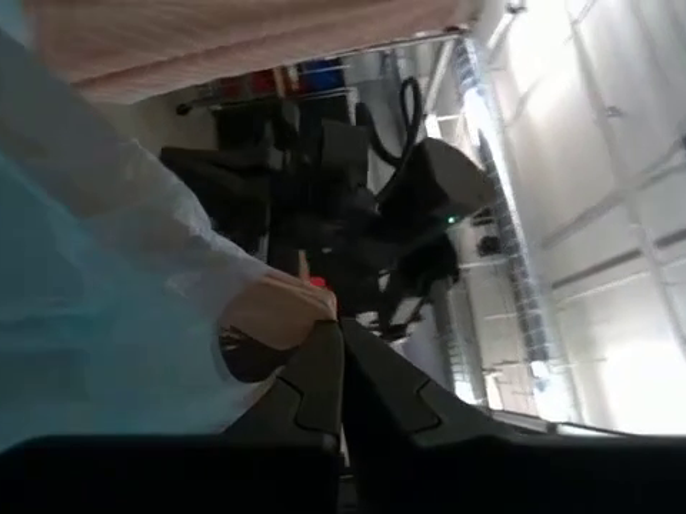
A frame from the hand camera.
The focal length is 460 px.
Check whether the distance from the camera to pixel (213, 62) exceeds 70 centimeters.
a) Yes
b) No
a
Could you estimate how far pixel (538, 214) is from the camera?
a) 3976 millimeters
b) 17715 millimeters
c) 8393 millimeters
a
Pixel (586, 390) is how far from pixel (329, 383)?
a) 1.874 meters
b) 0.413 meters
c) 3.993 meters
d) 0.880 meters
c
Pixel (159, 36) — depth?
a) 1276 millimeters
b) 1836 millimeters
a
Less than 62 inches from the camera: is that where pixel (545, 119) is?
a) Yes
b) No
b
